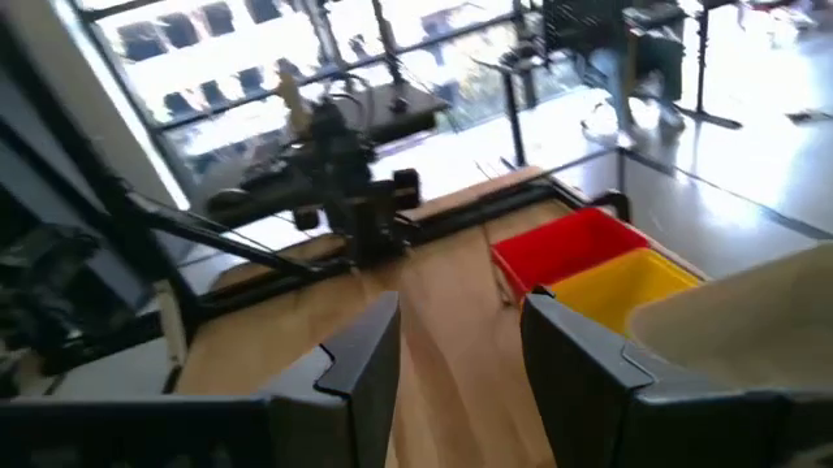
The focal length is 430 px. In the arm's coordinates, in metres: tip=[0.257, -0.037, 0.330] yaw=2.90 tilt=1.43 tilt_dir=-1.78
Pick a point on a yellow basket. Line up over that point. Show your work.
Yellow basket: pixel (638, 278)
Going straight down, the gripper lands: below the picture
Gap right in the picture ≈ 0.169 m
Gap up in the picture ≈ 0.298 m
Picture right, in the arm's axes = (cos(yaw), sin(yaw)) = (cos(2.90), sin(2.90)) = (-0.971, 0.239)
Picture up, in the arm's axes = (-sin(yaw), cos(yaw)) = (-0.239, -0.971)
Move = gap right × picture right + gap up × picture up = 0.169 × (-0.971, 0.239) + 0.298 × (-0.239, -0.971) = (-0.235, -0.249) m
New position = tip + move = (0.257, -0.037) + (-0.235, -0.249) = (0.022, -0.286) m
Length of the move = √((-0.235)² + (-0.249)²) = 0.342 m
Lined up to begin with (within 0.02 m)? 0.342 ≥ 0.02, so no
